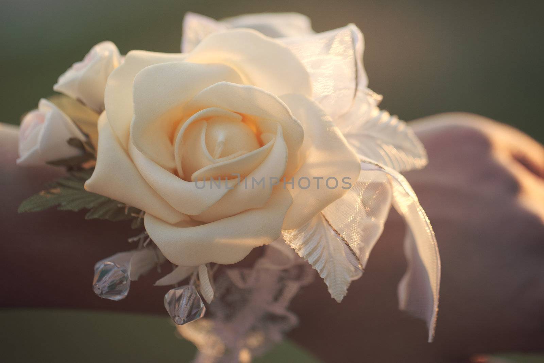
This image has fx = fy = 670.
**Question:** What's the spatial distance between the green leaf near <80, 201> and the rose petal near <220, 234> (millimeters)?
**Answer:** About 44 millimeters

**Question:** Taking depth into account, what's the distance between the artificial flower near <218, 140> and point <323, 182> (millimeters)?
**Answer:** About 26 millimeters

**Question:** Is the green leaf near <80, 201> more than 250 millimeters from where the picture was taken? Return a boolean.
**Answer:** False

